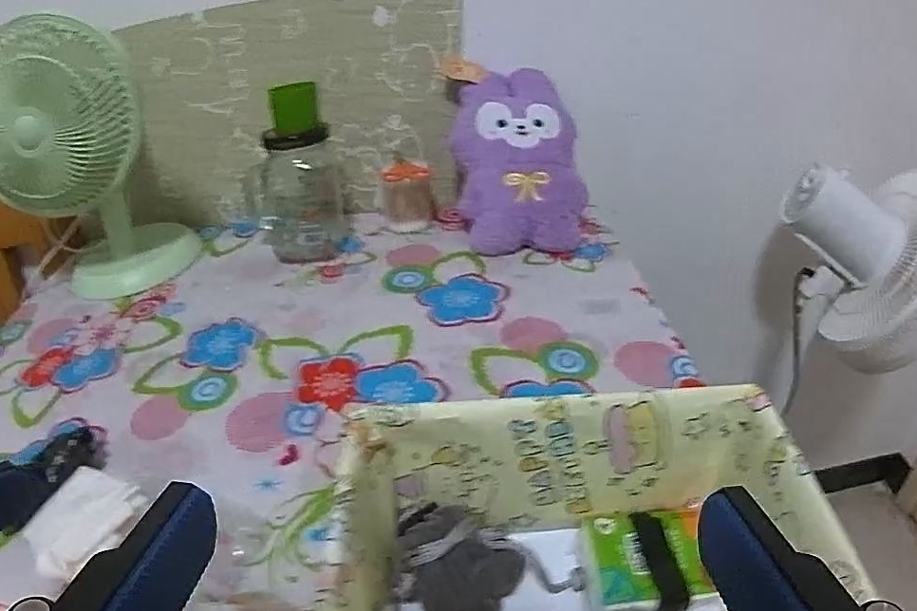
From the viewpoint of someone looking out from the camera, is the green cap located at [294, 109] on their left or right?

Left

Suppose the image is mirrored top-to-bottom; is the green desk fan located at [56, 147] then positioned lower in it than the green tissue pack?

Yes

Does a rightward nudge carry the green tissue pack toward the centre or away from the centre of the image?

Away from the centre

If a portrait-mode effect kept the foreground crisp and blurred the background, which of the purple plush bunny or the grey sock located at [460, 574] would end up blurrier?

The purple plush bunny

Which of the green tissue pack or the purple plush bunny survives longer if the picture is cropped downward from its top?

The green tissue pack

If someone pokes the left side of the green tissue pack from the camera's perspective, does it slide closer or farther with respect to the green desk fan located at [56, 147]?

Farther

